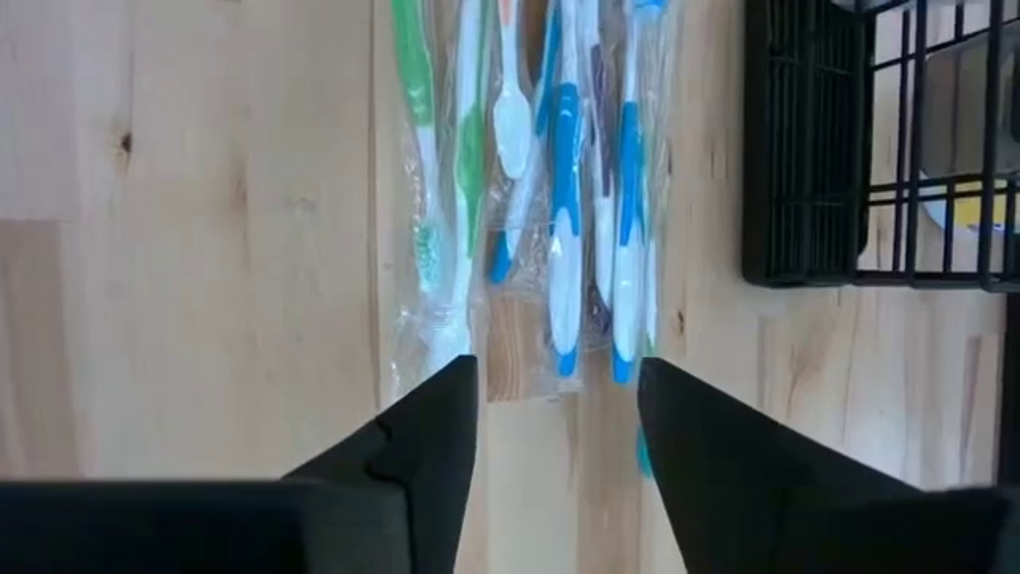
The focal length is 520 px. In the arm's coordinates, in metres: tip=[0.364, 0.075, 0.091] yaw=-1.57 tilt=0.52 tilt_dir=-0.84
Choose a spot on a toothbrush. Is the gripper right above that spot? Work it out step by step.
Toothbrush: at (507, 239)
Where the gripper would land: (435, 330)
Offset right in the picture: about 0.027 m
Offset up in the picture: about 0.036 m
Picture right, in the arm's axes = (cos(yaw), sin(yaw)) = (cos(-1.57), sin(-1.57)) = (0.001, -1.000)
Picture up, in the arm's axes = (-sin(yaw), cos(yaw)) = (1.000, 0.001)
Move = offset right * picture right + offset up * picture up = 0.027 * (0.001, -1.000) + 0.036 * (1.000, 0.001) = (0.036, -0.027) m
New position = tip + move = (0.364, 0.075) + (0.036, -0.027) = (0.400, 0.048) m
Length of the move = sqrt(0.036^2 + (-0.027)^2) = 0.045 m
Lined up (within 0.02 m)? 0.045 >= 0.02, so no
